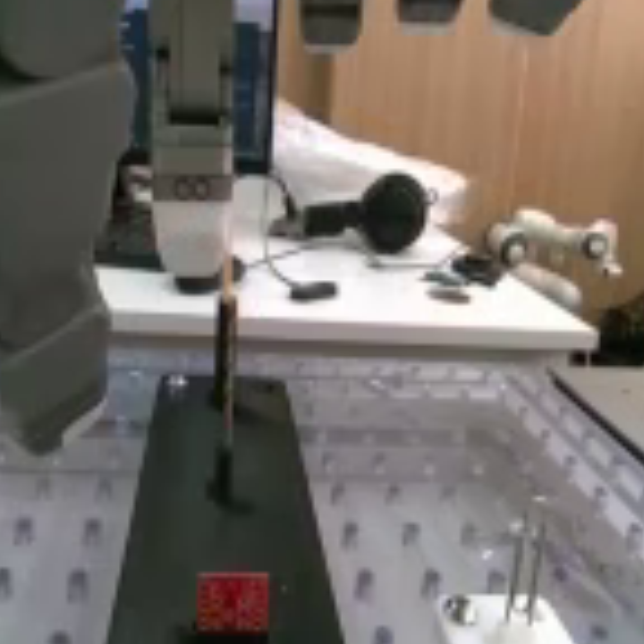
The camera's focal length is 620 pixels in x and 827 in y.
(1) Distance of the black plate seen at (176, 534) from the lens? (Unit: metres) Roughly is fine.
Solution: The z-distance from the camera to the black plate seen at (176, 534) is 0.22 m.
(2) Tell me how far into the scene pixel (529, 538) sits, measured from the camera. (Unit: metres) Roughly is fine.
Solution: The distance between the camera and pixel (529, 538) comes out to 0.26 m.
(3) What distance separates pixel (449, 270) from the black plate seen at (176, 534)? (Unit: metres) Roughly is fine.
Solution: The direct distance between pixel (449, 270) and the black plate seen at (176, 534) works out to 0.77 m.
